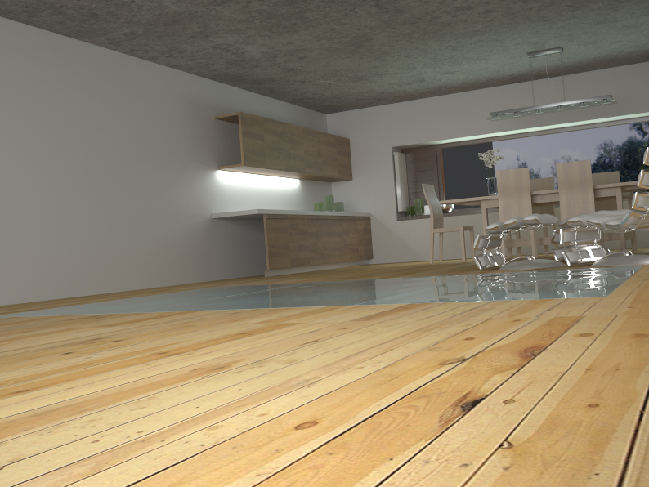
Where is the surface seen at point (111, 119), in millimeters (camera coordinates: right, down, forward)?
(-2137, -1244, 7324)

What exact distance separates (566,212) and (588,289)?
15.4ft

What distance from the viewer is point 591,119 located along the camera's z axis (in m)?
9.79

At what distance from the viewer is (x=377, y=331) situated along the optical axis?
88.8 inches

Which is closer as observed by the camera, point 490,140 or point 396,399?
point 396,399

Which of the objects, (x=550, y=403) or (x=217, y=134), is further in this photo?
(x=217, y=134)

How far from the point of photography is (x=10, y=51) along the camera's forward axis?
629cm

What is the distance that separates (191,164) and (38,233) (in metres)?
2.38

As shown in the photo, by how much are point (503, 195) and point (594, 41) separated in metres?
2.13

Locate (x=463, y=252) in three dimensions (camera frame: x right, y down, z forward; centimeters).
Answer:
(171, 12, 884)

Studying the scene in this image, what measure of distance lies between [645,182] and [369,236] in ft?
21.1

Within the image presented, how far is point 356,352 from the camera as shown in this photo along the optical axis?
6.00 ft

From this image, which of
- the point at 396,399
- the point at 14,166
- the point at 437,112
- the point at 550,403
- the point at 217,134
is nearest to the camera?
the point at 550,403

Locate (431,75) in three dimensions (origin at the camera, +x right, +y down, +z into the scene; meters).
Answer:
(1.41, -2.20, 9.43)

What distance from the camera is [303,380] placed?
149cm

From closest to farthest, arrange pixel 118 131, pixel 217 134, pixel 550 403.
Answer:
pixel 550 403
pixel 118 131
pixel 217 134

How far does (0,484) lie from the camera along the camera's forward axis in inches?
36.0

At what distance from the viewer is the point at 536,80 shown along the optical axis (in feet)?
33.2

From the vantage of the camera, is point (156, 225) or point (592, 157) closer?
point (156, 225)

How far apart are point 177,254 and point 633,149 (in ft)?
20.9

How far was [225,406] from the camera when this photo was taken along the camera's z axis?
1288mm

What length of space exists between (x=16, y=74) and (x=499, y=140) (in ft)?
22.7

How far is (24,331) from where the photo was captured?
3.26 meters
